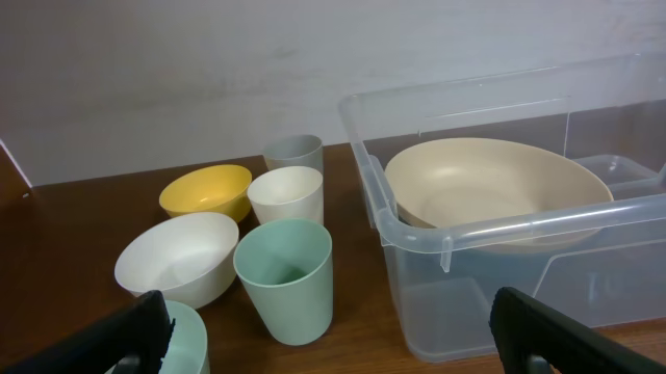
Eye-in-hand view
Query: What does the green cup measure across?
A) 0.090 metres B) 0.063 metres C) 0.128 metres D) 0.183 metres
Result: B
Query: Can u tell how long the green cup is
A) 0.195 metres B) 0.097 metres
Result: B
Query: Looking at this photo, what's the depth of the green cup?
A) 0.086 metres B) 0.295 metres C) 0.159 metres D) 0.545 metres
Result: B
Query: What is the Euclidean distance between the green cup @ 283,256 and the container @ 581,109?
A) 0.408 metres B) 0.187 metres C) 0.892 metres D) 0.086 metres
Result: A
